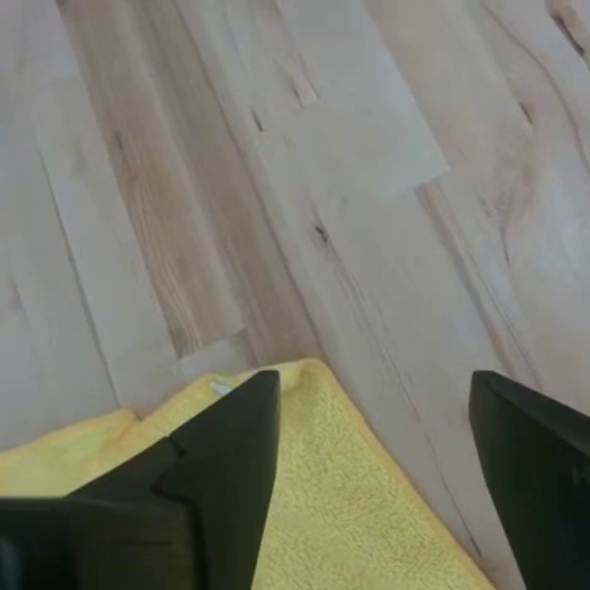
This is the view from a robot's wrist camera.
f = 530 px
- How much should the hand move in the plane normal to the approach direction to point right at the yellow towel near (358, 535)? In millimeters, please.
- Right 5 millimeters; down 141 millimeters
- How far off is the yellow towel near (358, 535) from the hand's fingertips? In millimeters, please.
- Approximately 175 millimeters
